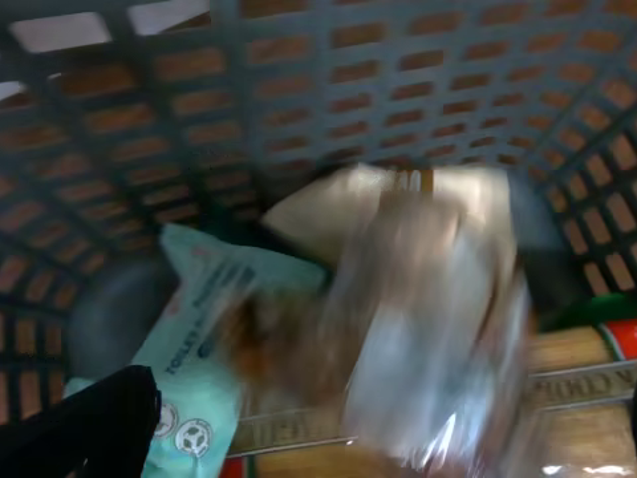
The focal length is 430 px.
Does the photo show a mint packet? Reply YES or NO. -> YES.
